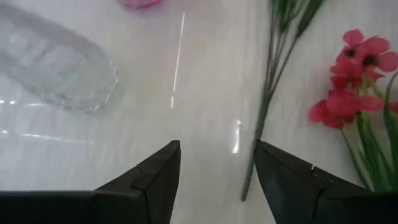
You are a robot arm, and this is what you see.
- Along the approach vector, what's the offset from the TCP to the red spray at pixel (355, 69)? No need to be exact. Don't use digits.
- Seven centimetres.
- Please report the left/right offset of the red spray at pixel (355, 69) from the gripper. No need to be exact. Don't use digits.
- Twelve centimetres right.
